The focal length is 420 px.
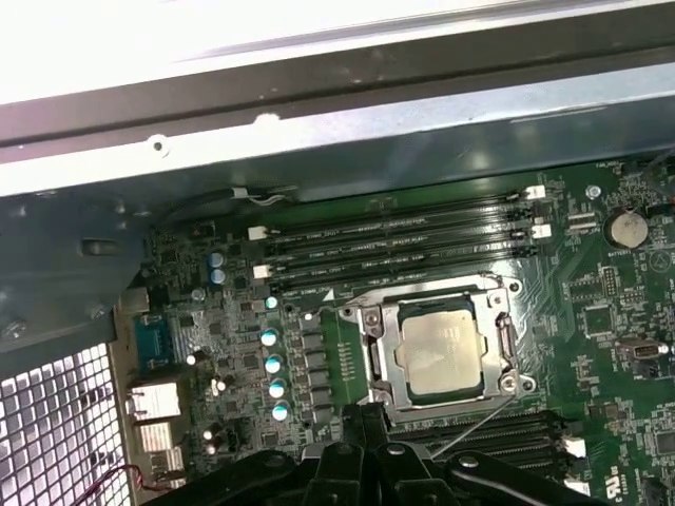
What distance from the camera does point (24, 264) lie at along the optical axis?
4.67 inches

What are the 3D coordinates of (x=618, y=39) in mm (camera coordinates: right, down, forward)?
(56, -43, 82)

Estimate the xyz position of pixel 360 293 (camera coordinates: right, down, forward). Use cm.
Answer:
(1.4, 2.0, 23.4)

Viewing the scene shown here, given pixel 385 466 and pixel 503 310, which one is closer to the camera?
pixel 385 466

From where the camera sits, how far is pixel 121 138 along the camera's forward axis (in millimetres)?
85

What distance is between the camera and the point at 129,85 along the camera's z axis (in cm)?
8.4

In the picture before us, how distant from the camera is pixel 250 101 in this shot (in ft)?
0.276

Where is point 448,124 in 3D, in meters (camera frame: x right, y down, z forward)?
(0.023, -0.027, 0.085)

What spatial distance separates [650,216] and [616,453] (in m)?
0.135

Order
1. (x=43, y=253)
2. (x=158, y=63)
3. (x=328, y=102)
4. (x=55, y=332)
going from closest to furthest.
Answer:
(x=328, y=102)
(x=43, y=253)
(x=55, y=332)
(x=158, y=63)

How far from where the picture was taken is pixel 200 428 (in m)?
0.234

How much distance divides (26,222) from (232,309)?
126mm

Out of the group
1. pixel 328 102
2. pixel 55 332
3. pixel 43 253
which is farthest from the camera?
pixel 55 332

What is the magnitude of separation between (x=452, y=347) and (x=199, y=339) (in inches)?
5.51

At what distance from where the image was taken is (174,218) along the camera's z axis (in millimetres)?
218

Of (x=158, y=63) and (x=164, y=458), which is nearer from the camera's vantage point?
(x=164, y=458)

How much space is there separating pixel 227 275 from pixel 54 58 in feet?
0.574

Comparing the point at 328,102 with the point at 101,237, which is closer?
the point at 328,102

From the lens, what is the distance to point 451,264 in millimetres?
232

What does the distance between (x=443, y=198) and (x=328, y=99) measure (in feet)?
0.523

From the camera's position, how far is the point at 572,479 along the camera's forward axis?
21.7 centimetres

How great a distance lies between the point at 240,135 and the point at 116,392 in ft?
0.556

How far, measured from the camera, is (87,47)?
0.254m
